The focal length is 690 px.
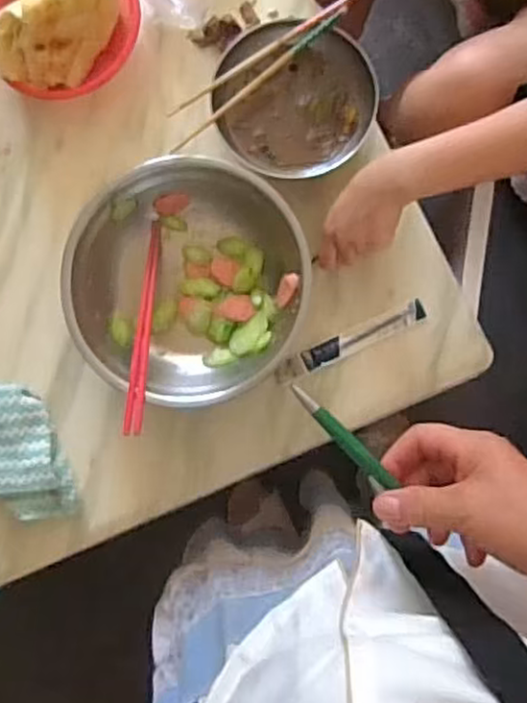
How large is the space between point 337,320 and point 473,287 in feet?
0.616

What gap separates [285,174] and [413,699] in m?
0.494

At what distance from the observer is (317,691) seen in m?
0.400

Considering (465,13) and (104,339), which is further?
(465,13)

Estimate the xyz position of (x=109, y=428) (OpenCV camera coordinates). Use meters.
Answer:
(-0.166, 0.079, 0.751)

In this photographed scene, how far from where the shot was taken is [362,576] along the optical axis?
1.672 feet

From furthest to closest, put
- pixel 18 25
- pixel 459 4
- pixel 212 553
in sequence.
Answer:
pixel 459 4
pixel 212 553
pixel 18 25

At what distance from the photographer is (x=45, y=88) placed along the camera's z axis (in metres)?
0.736

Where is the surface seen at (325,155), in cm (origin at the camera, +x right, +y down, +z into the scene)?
(6.6, -21.1, 71.9)

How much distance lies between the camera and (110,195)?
27.05 inches

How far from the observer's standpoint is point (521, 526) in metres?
0.414

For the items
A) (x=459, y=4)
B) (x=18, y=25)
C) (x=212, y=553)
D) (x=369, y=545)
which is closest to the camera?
(x=369, y=545)

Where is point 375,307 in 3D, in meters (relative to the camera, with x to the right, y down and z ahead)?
(0.120, -0.050, 0.753)

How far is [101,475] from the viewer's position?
749mm

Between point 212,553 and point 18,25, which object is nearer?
point 18,25

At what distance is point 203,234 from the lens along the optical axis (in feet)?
2.481

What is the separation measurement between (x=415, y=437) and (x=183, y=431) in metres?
0.338

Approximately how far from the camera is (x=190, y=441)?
2.485ft

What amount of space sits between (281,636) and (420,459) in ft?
0.564

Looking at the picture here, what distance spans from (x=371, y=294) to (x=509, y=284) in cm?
62.8

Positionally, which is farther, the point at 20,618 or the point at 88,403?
the point at 20,618

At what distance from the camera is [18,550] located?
2.436ft

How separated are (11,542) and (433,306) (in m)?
0.506
